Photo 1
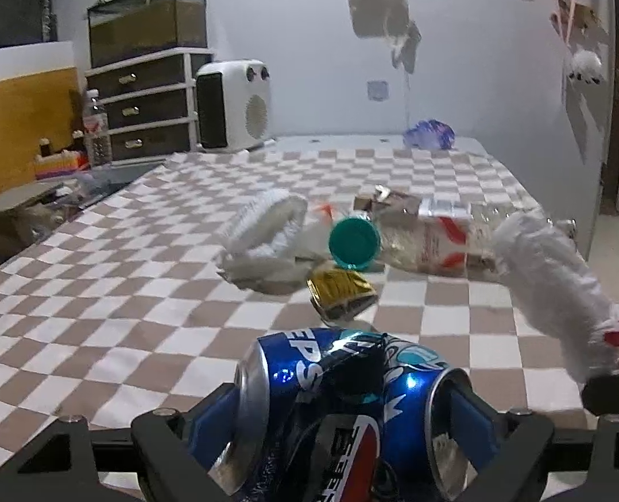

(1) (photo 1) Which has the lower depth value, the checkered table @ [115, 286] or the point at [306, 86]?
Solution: The checkered table @ [115, 286].
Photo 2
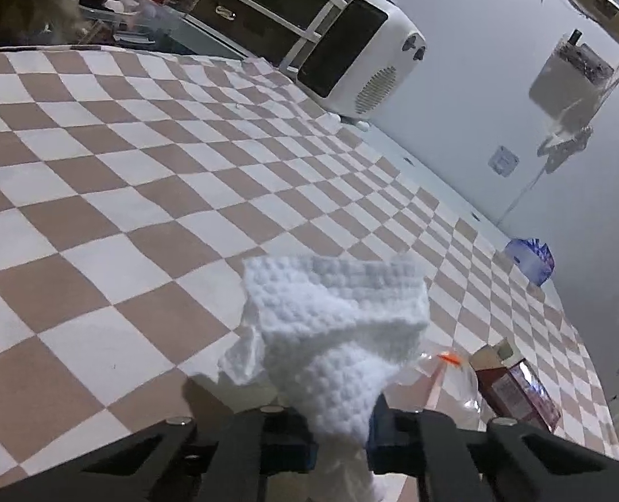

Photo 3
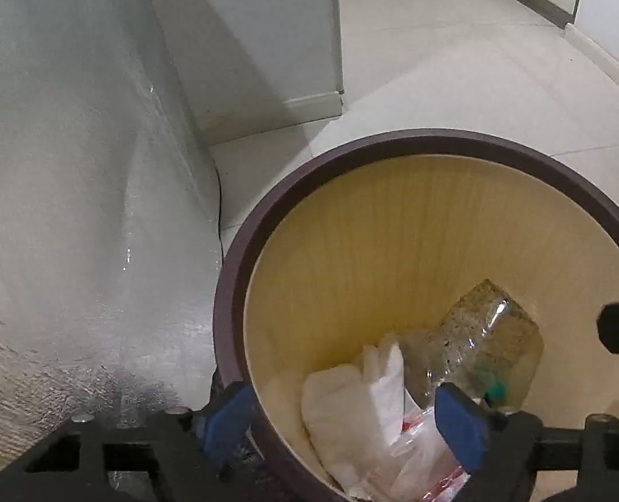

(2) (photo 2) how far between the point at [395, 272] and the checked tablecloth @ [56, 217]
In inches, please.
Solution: 6.8 inches.
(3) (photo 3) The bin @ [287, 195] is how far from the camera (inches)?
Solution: 9.4 inches.
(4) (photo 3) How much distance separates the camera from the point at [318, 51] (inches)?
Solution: 37.6 inches.
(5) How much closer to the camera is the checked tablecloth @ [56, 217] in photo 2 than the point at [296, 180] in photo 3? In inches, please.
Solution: 2.0 inches.
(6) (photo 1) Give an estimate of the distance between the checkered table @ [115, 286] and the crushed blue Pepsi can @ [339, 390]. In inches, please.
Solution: 14.7 inches.
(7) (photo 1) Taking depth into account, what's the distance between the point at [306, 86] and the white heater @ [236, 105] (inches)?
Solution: 12.2 inches.
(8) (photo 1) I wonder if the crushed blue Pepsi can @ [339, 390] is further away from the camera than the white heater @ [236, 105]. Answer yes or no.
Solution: No.
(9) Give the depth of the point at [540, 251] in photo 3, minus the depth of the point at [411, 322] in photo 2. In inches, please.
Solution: 6.5 inches.
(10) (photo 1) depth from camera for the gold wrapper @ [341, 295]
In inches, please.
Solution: 13.0 inches.
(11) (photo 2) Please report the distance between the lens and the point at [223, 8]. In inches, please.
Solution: 30.4 inches.
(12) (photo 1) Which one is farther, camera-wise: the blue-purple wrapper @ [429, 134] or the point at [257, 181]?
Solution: The blue-purple wrapper @ [429, 134].
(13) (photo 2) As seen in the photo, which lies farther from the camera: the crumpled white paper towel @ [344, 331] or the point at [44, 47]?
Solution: The point at [44, 47].
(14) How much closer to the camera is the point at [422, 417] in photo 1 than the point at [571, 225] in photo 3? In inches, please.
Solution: 5.1 inches.
